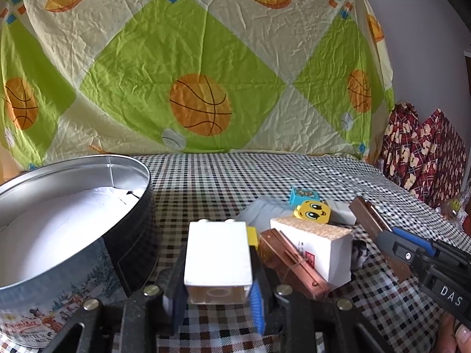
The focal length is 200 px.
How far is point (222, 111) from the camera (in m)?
0.467
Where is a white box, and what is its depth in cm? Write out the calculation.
Position in the image: (219, 277)
Edges: (185, 262), (250, 262)
Apparent size = 250 - 185 = 65 px
Actual size ≈ 3.1 cm
Depth = focal length · actual size / apparent size = 200 · 3.1 / 65 = 9.5 cm
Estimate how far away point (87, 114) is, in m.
0.399
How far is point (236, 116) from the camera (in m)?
0.482
